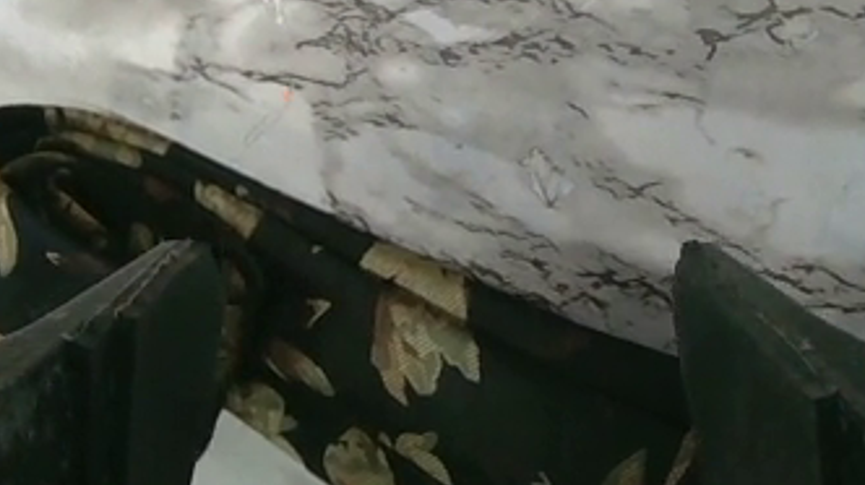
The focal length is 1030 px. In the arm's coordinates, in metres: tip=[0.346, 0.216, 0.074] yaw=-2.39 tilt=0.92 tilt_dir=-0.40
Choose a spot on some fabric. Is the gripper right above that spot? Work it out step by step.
Fabric: pixel (519, 439)
Spot straight below the gripper: (591, 218)
Gap right in the image ≈ -0.009 m
Gap up in the image ≈ -0.040 m
Image right, in the arm's axes = (cos(yaw), sin(yaw)) = (cos(-2.39), sin(-2.39)) = (-0.731, -0.683)
Image up, in the arm's axes = (-sin(yaw), cos(yaw)) = (0.683, -0.731)
Move = gap right × image right + gap up × image up = -0.009 × (-0.731, -0.683) + (-0.040) × (0.683, -0.731) = (-0.021, 0.035) m
Goal = tip + move = (0.346, 0.216) + (-0.021, 0.035) = (0.325, 0.251) m
Length of the move = √((-0.021)² + 0.035²) = 0.041 m
Lined up (within 0.02 m)? 0.041 ≥ 0.02, so no
